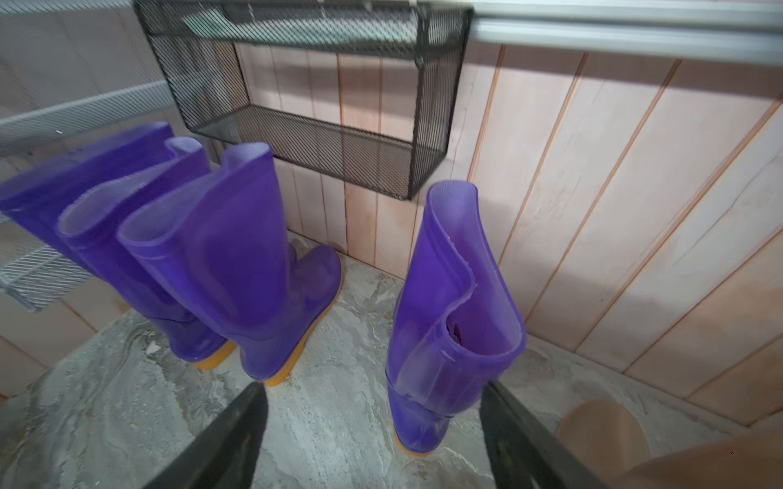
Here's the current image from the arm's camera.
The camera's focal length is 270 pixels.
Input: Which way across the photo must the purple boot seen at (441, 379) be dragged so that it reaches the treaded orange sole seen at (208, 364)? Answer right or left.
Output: left
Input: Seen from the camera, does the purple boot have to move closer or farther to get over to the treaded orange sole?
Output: farther
